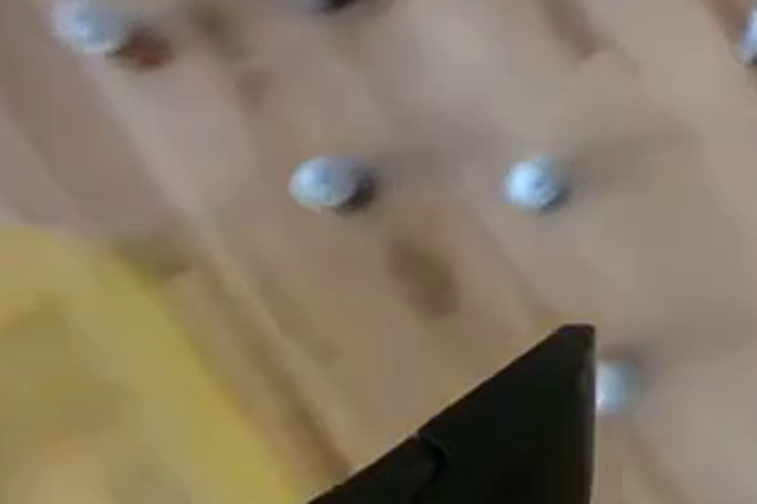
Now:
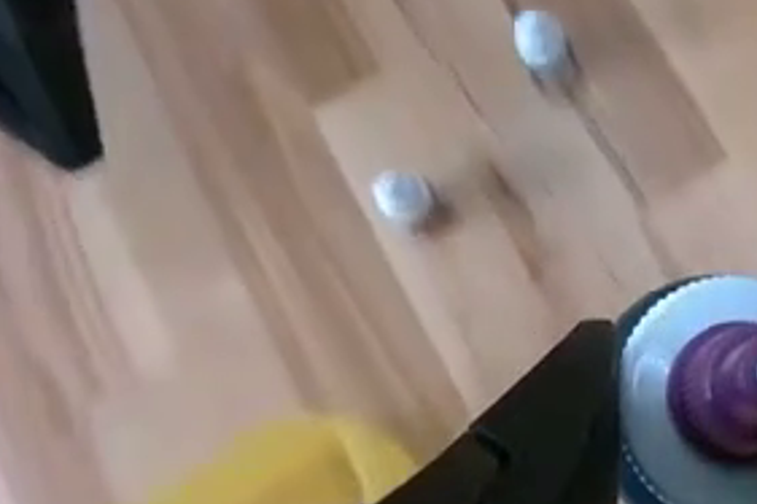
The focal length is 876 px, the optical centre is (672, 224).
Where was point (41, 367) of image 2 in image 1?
out of view
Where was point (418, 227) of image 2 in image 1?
[132, 65]
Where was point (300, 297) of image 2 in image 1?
[20, 139]
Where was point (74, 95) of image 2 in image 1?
moved
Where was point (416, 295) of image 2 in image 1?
[134, 129]
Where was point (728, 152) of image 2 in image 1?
out of view
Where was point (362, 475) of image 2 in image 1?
[96, 299]
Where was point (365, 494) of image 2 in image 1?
[101, 315]
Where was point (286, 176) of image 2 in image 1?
out of view
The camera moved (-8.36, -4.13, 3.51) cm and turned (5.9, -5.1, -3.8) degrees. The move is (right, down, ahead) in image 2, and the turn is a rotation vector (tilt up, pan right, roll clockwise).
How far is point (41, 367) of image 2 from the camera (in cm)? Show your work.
Same point in image 1: out of view, so can't triangulate
Depth by eye ~ 33.2 cm
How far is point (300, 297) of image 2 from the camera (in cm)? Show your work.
Same point in image 1: (20, 139)
Lens distortion: too large to triangulate
Depth by eye ~ 33.3 cm
